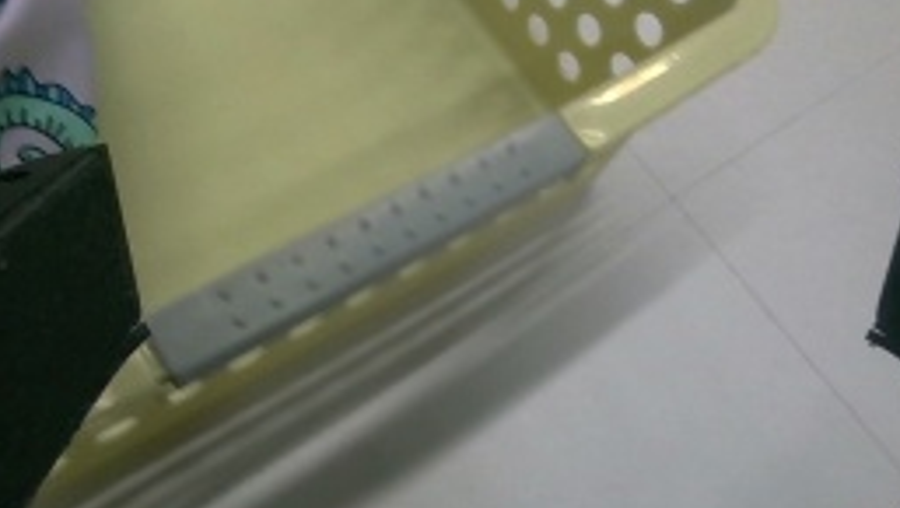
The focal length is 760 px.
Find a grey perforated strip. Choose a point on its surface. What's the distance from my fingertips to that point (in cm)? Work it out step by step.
Where the fingertips would meet: at (489, 212), depth ≈ 10.8 cm
Grey perforated strip: at (257, 303), depth ≈ 11.2 cm
Forward = object depth - fingertip depth = 11.2 - 10.8 = 0.4 cm
Right of the fingertips ≈ -3.4 cm
Down from the fingertips ≈ 1.3 cm
Distance = √(forward² + right² + down²) = √(0.4² + (-3.4)² + 1.3²) = 3.7 cm
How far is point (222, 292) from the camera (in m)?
0.111
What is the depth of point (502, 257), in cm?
21.4
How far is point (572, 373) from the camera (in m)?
0.203
